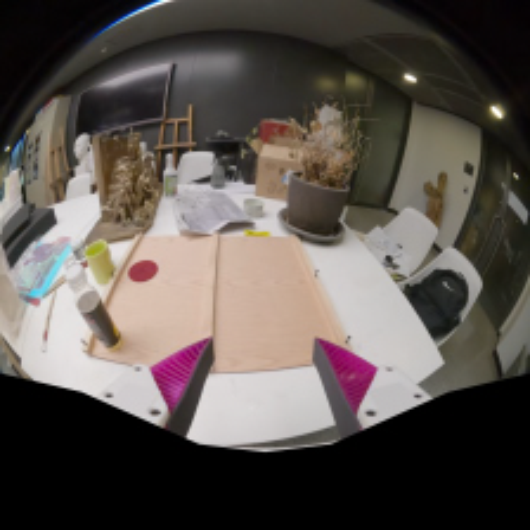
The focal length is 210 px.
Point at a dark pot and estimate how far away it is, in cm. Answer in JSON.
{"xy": [315, 209], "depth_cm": 66.7}
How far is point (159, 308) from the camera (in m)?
0.41
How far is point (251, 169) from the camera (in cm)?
214.4
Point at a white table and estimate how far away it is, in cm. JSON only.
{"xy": [391, 304], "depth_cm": 51.7}
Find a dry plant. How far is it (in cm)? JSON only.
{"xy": [327, 147], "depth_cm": 64.8}
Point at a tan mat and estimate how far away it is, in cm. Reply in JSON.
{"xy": [237, 296], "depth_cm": 47.7}
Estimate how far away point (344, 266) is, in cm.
63.8
